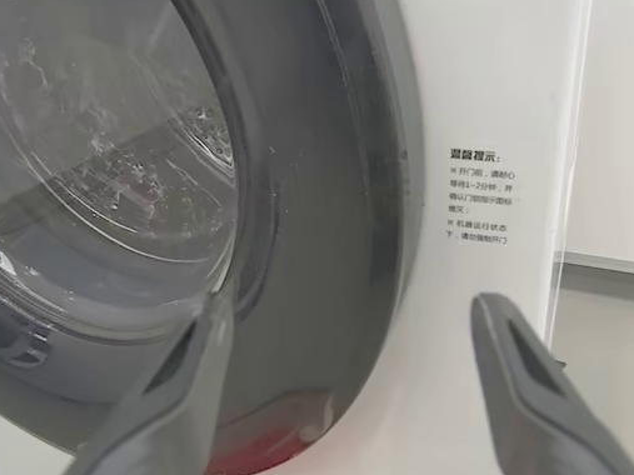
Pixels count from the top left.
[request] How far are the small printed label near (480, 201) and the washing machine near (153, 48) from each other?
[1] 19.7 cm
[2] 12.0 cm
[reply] 1
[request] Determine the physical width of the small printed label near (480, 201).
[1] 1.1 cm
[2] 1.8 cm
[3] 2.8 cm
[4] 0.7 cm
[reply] 3
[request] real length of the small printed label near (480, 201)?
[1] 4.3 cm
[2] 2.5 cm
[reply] 1
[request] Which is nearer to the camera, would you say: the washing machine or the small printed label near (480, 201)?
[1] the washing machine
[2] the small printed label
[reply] 2
